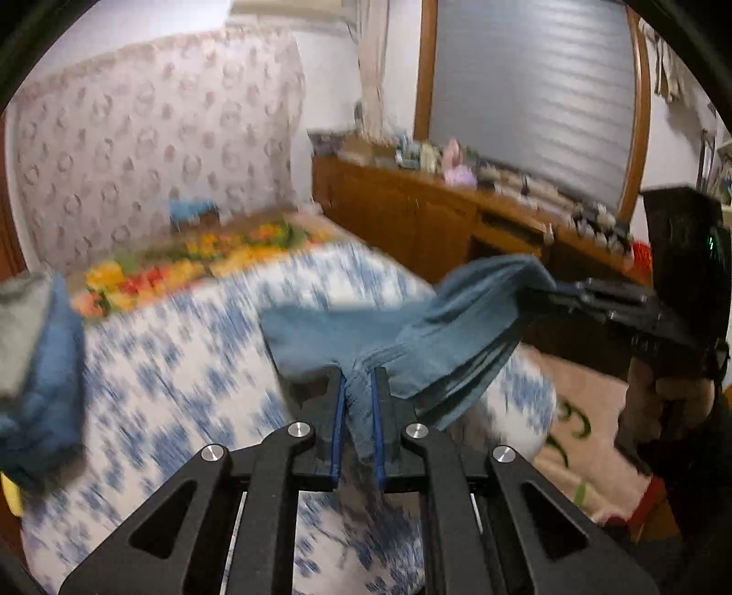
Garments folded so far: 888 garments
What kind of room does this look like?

a bedroom

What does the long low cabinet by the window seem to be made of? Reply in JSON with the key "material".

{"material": "wood"}

Does the point at (158, 213) or the blue-flowered bed cover at (174, 366) sit farther from the camera? Answer in JSON.

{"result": "point at (158, 213)"}

Report the depth value at the point at (134, 234). Use metres. Answer in JSON.

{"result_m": 1.5}

At what distance from the camera does the wooden cabinet at (435, 220) appear? Use metres. Answer in JSON.

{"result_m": 1.4}

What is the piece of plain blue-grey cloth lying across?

the bed with the floral cover

what is distance of the point at (238, 79) to the camera
Use metres. Answer in JSON.

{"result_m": 1.3}

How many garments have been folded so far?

So far, 888 garments have been folded.

